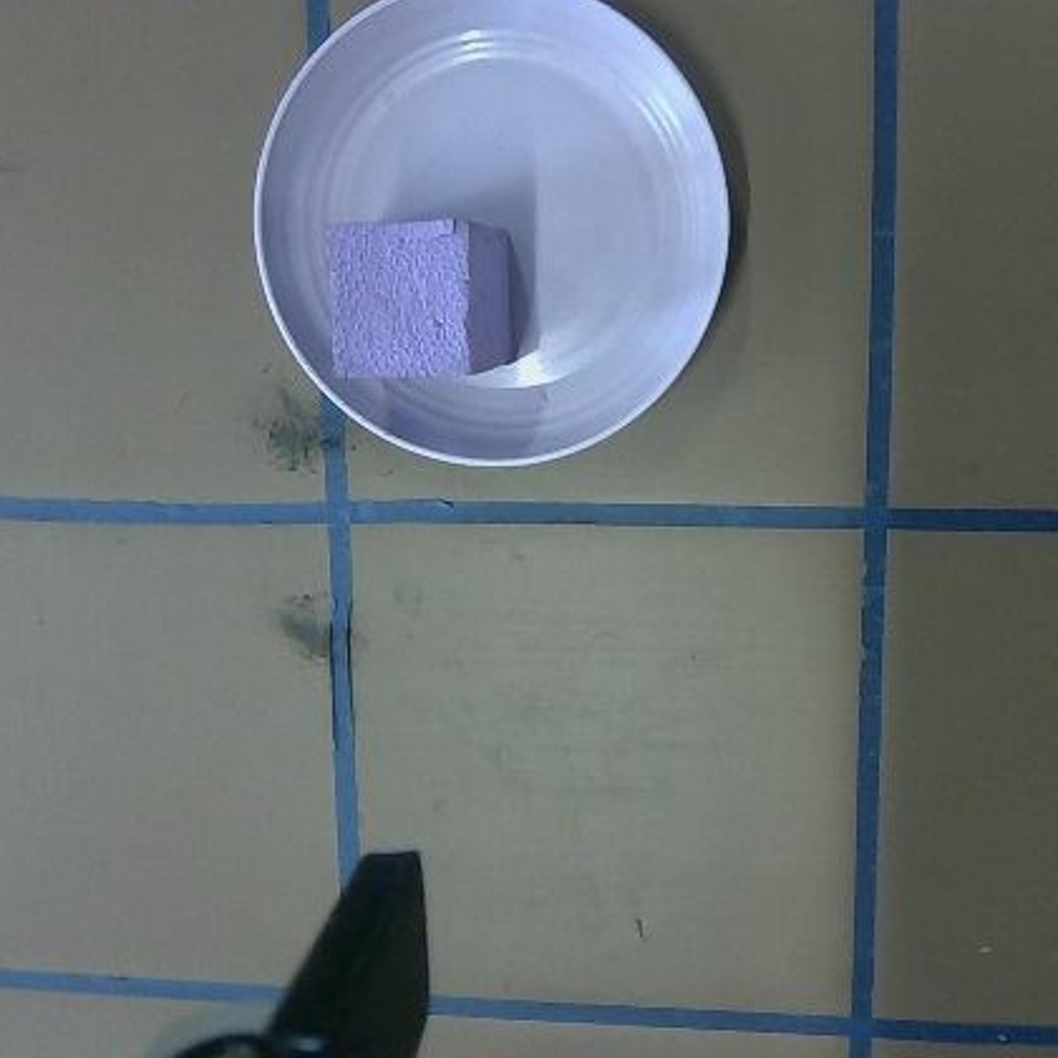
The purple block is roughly 7.3 cm across.
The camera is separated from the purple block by 44.5 cm.
